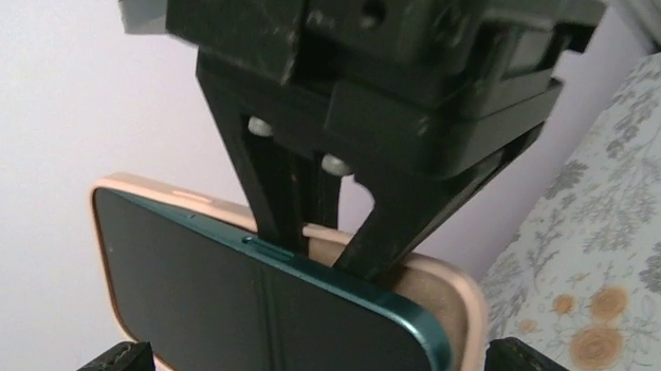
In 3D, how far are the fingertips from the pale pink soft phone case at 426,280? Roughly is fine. The distance separating the pale pink soft phone case at 426,280 from the fingertips is 0.03 m.
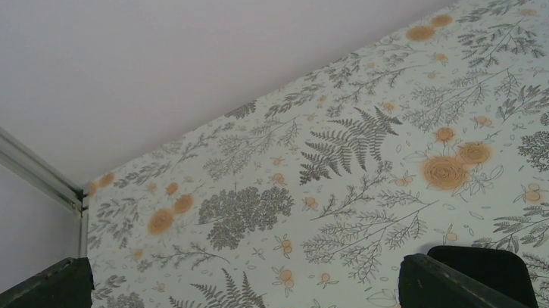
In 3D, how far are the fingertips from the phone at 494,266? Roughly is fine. The distance separating the phone at 494,266 from the fingertips is 0.30 m.
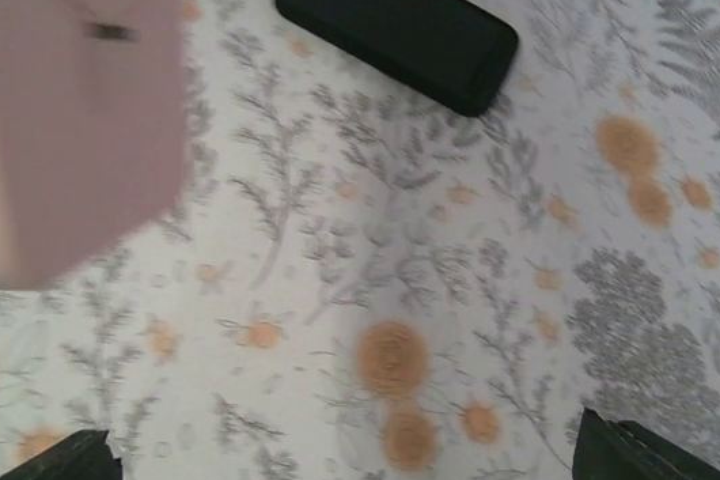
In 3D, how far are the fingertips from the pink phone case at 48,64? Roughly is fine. The distance separating the pink phone case at 48,64 from the fingertips is 0.08 m.
